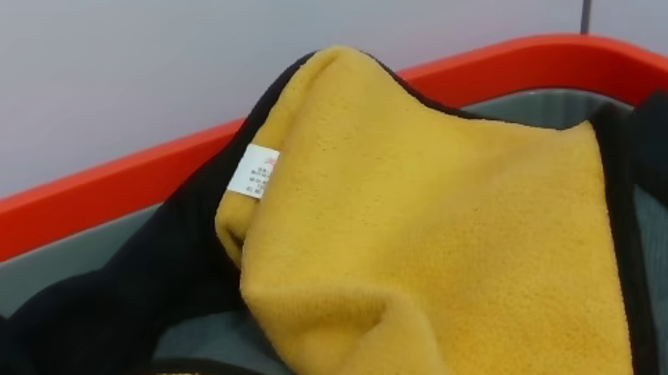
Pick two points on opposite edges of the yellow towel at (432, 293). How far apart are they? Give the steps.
Real span ≈ 12.1 cm
Endpoints: (243, 293), (620, 293)
Span in the image = 620 − 243 = 377 px
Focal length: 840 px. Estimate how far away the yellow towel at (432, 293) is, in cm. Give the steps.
Distance from the camera = focal length × real span ÷ span in the image = 840 × 12.1 ÷ 377 = 27.0 cm
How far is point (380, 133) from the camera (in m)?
0.325
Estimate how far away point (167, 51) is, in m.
0.378
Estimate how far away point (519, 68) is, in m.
0.401
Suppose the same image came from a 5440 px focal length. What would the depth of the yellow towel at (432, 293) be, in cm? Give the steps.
Distance from the camera = focal length × real span ÷ span in the image = 5440 × 12.1 ÷ 377 = 174.6 cm
